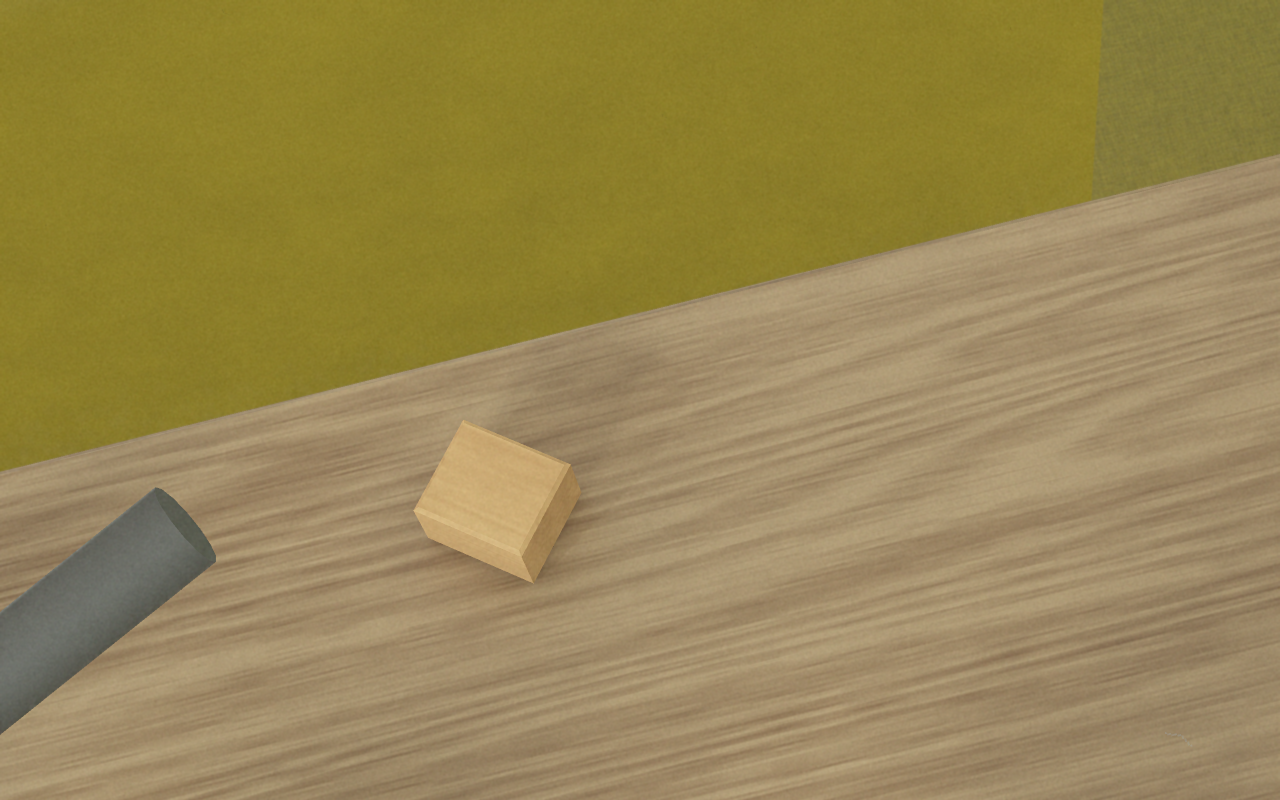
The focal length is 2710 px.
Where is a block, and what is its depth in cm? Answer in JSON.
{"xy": [498, 501], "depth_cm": 66.2}
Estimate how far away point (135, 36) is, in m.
1.111
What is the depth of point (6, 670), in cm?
61.1
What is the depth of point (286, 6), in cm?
111.5
